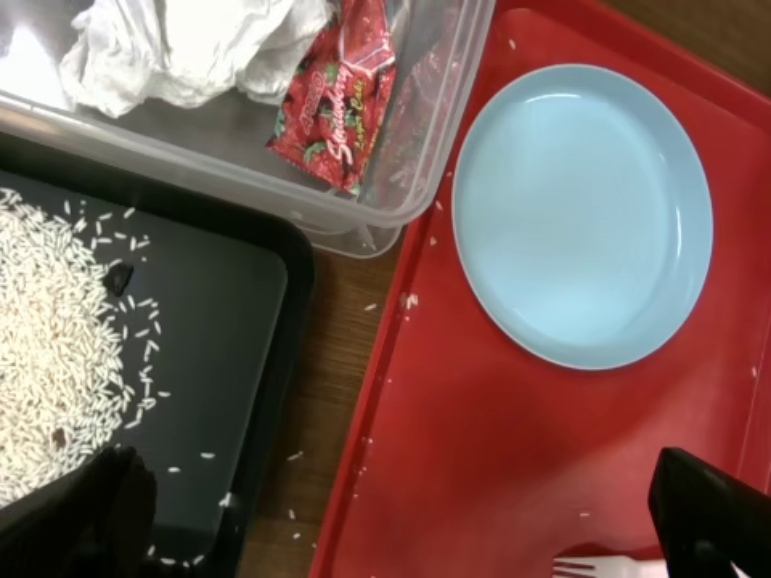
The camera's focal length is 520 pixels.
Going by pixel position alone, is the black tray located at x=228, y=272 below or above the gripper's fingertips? Above.
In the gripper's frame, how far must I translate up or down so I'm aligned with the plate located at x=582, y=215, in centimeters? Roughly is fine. Down by 3 cm.
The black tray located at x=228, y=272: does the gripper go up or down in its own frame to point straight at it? Down.
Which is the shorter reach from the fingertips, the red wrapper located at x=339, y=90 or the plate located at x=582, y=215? The red wrapper.
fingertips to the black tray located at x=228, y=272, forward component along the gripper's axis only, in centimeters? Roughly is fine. About 17 cm.
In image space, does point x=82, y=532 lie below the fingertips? Yes.
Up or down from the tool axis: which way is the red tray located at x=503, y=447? Down.
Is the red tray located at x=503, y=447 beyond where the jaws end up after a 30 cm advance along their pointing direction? No.
